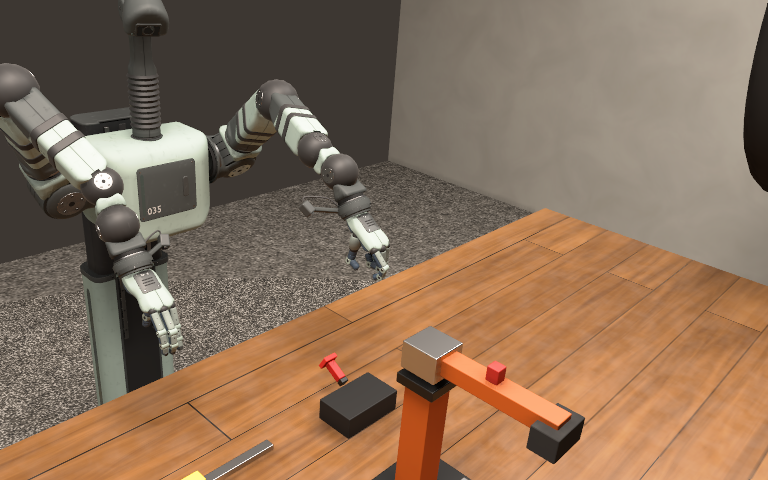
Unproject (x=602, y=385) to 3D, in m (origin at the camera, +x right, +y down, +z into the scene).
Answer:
(0.466, 0.311, 1.443)

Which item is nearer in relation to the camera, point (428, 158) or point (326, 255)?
point (326, 255)

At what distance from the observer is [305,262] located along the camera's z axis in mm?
3723

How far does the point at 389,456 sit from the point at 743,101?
127.96 inches

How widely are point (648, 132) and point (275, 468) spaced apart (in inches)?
136.58

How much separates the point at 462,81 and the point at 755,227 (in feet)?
6.91

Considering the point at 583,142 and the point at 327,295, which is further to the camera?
the point at 583,142

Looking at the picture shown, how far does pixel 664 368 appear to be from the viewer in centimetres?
152.0

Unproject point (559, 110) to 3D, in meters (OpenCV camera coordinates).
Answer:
(1.123, -0.829, 4.326)

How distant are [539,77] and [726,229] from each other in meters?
1.46

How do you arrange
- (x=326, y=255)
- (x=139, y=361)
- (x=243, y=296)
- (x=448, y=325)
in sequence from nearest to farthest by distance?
(x=448, y=325), (x=139, y=361), (x=243, y=296), (x=326, y=255)

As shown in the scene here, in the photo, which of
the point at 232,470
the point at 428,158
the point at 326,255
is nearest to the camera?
the point at 232,470

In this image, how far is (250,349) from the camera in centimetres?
146.5

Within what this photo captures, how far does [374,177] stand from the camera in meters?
5.08

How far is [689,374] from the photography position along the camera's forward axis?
150.6 centimetres

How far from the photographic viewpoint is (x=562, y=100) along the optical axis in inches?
169.04

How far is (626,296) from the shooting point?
182.1 centimetres

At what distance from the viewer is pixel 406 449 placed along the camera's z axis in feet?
3.48

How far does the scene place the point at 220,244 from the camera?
3846mm

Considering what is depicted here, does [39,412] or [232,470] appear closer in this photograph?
[232,470]

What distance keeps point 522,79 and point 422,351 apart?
378.4cm

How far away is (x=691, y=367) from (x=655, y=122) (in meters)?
2.73

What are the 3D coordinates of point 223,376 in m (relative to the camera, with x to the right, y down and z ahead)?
(-0.326, 0.277, 1.372)
